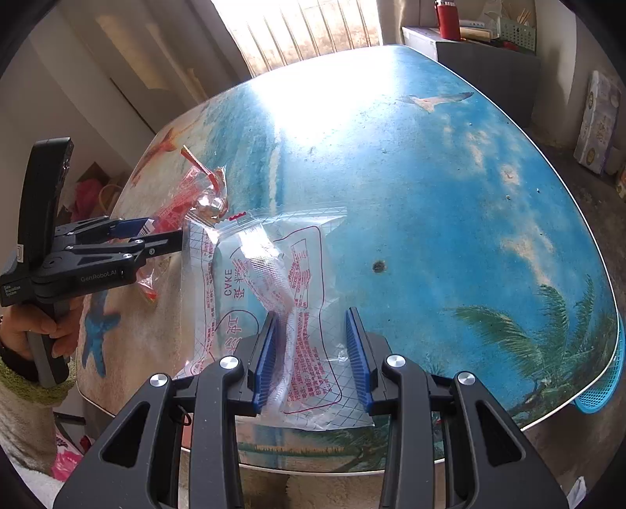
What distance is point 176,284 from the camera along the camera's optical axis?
0.18m

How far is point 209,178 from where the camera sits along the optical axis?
0.18 m

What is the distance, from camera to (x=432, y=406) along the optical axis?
6.1 cm

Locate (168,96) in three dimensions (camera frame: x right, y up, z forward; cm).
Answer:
(-70.2, 81.6, 84.4)

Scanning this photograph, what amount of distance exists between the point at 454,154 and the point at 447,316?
0.441 feet

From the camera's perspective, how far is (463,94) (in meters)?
0.19

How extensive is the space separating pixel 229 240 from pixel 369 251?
0.274ft

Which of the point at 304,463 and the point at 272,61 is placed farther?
the point at 272,61

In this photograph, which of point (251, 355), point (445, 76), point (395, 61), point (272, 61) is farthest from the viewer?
point (272, 61)

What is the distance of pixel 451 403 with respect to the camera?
0.188 feet

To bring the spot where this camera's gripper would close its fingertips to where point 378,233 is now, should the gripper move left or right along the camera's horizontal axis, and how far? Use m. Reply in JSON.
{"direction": "right", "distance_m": 0.043}

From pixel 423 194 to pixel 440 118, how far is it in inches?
4.34

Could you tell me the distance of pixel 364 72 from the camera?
0.892ft

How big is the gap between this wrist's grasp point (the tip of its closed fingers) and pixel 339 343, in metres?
0.02

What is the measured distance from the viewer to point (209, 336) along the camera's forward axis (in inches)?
5.41

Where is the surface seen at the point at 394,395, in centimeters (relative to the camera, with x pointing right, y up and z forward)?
(2.6, -4.2, 6.3)

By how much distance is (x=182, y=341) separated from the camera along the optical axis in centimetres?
15.8

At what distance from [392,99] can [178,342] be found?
1.043 ft

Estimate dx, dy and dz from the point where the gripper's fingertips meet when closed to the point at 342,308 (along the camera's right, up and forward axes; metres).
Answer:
(0.018, 0.009, 0.006)

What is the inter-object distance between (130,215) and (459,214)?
40.0 centimetres

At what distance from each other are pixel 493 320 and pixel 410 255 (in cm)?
6.6

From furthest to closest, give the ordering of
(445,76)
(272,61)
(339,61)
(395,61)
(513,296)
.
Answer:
(272,61) → (339,61) → (395,61) → (445,76) → (513,296)

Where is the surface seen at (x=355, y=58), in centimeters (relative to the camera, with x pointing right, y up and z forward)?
(8.2, 35.5, 31.1)

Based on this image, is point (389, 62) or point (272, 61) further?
point (272, 61)

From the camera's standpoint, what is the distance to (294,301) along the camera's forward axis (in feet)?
0.36

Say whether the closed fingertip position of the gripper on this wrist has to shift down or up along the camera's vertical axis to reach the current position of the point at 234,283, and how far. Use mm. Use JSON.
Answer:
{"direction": "up", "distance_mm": 23}

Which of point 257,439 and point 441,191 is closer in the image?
point 257,439
